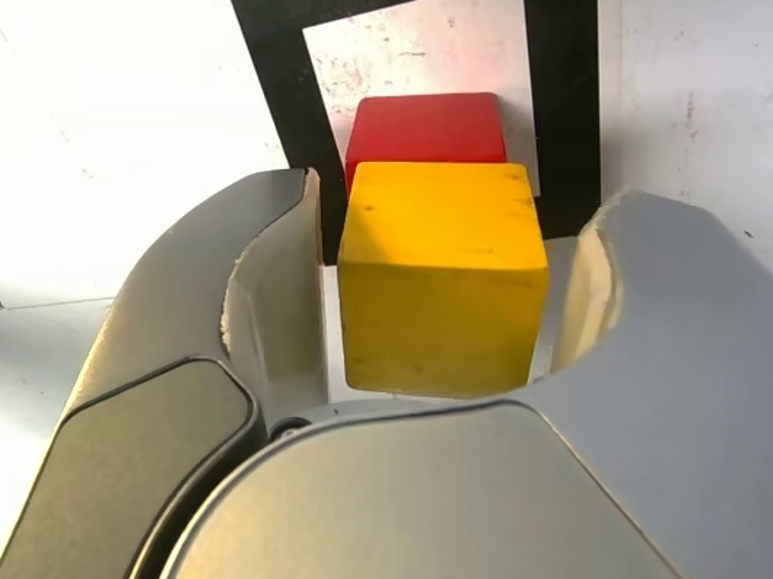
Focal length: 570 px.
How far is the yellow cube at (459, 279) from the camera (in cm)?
10.9
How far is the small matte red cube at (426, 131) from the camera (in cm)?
15.8
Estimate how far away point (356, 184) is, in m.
0.132
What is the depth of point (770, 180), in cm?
17.0
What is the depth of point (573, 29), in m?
0.155
